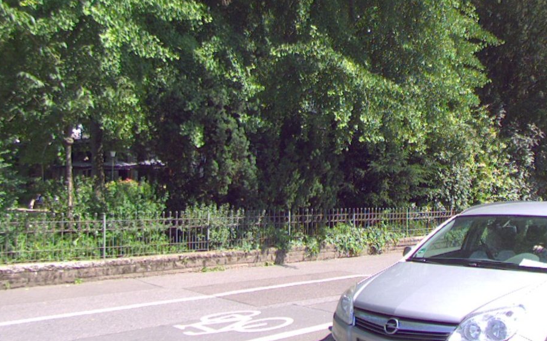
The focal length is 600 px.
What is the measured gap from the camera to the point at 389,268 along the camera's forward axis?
528 centimetres

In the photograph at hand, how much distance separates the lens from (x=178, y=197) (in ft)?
39.4

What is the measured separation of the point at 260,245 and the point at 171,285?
9.82 ft

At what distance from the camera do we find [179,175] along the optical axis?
11826 mm

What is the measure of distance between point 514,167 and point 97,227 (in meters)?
13.3

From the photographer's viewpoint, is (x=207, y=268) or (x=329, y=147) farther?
(x=329, y=147)

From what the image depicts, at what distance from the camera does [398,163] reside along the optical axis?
15.4 meters

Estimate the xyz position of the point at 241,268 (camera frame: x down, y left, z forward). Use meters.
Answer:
(1.68, 0.57, 10.54)

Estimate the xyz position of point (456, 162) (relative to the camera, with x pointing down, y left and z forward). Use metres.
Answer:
(-0.21, -5.01, 16.55)

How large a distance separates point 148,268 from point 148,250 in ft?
1.10

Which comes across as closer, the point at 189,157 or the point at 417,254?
the point at 417,254

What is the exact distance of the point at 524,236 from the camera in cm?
612

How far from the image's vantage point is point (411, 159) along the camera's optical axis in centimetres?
1617

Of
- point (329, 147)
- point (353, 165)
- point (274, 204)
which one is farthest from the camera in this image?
point (353, 165)

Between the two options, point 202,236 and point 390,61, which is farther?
point 390,61

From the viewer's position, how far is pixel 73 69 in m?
9.69

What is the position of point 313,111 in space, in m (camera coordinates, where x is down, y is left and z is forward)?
(-1.16, -0.82, 12.40)

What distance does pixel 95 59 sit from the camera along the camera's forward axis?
32.9 feet

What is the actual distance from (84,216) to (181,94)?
2.84 metres

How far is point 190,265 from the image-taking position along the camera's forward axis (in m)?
10.1

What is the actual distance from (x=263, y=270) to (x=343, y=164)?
609cm

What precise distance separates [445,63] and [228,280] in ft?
24.3

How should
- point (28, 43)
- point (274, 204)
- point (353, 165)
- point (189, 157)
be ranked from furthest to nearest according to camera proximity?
1. point (353, 165)
2. point (274, 204)
3. point (189, 157)
4. point (28, 43)
